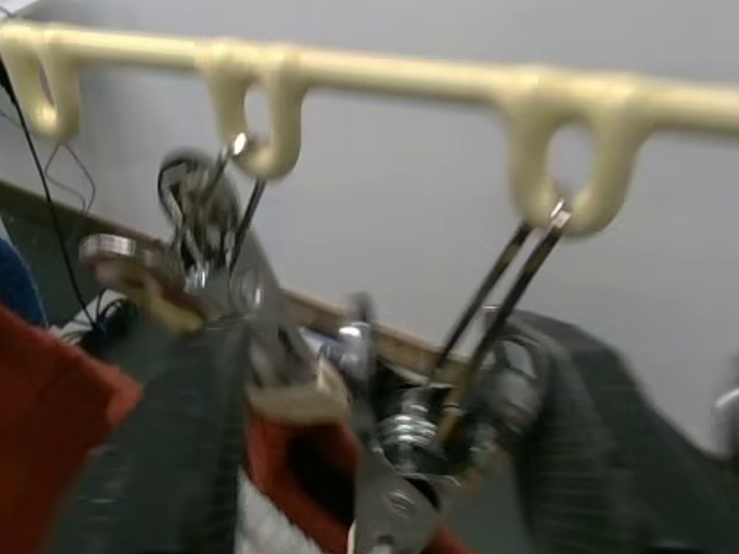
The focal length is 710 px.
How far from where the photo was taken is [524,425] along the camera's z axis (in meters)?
0.089

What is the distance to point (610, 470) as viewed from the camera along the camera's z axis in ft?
0.234

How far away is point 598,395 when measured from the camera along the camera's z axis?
0.265 feet

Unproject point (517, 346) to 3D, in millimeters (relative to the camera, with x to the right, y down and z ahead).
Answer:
(19, 9, 94)

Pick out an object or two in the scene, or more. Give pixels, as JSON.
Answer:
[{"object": "clip", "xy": [400, 495]}]

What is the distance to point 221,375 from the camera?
0.265ft

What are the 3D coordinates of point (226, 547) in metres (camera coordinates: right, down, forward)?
(-0.014, 0.027, 0.069)

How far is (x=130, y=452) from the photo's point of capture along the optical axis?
0.068 meters

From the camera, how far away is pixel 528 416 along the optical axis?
8.9 cm

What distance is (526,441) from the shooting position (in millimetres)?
89

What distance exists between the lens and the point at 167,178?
4.49 inches
